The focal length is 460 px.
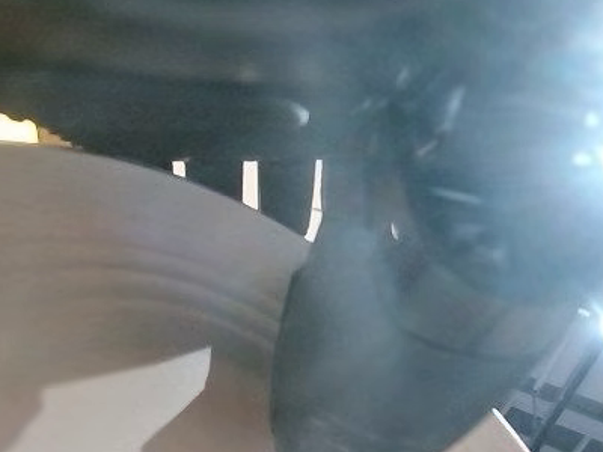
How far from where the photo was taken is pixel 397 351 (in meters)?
0.050

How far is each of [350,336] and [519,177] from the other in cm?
2.4

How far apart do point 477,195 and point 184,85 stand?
35 millimetres

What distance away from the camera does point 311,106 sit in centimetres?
5.7

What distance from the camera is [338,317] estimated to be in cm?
5.4

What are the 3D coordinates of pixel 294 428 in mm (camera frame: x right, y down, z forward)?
(-1, 27, 59)

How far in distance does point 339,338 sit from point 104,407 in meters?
0.038

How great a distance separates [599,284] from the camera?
5.0cm

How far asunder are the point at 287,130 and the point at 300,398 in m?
0.034

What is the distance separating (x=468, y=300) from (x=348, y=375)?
1.6cm

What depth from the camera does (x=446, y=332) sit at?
1.90 inches

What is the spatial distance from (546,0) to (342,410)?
0.157ft

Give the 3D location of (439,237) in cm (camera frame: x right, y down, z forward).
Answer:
(1.4, 0.1, 4.7)

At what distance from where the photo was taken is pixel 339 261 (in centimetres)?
5.3

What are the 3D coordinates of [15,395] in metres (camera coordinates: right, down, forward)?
(-0.040, 0.024, 0.060)

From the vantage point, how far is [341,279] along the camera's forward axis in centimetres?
5.3

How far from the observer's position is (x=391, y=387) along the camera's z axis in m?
0.052

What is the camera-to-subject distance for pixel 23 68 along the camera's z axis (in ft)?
0.183
